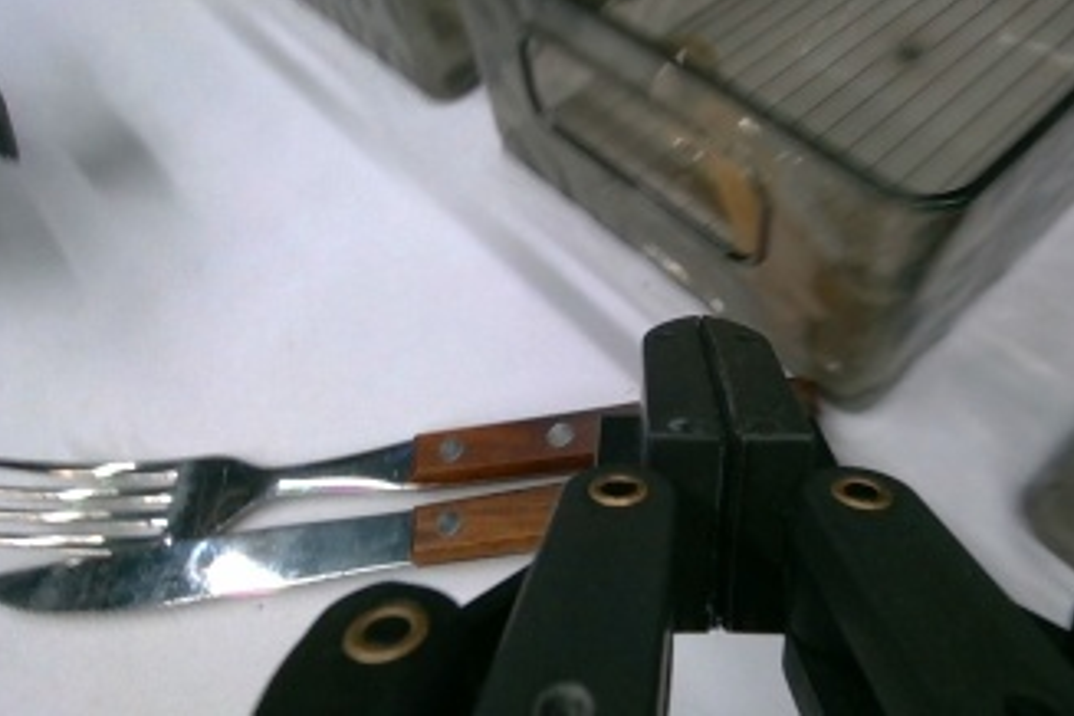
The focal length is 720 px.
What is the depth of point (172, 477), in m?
0.183
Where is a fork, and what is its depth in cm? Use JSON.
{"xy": [113, 504], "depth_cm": 18.0}
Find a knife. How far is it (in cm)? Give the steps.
Position in the image: (241, 563)
Edges: (268, 531), (277, 589)
Size in the image = sqrt((277 - 268)^2 + (589 - 531)^2) = 59 px
Physical size ≈ 1.4 cm
Distance = focal length * physical size / size in the image = 720 * 1.4 / 59 = 17.1 cm
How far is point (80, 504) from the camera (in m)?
0.182
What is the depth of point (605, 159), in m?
0.191
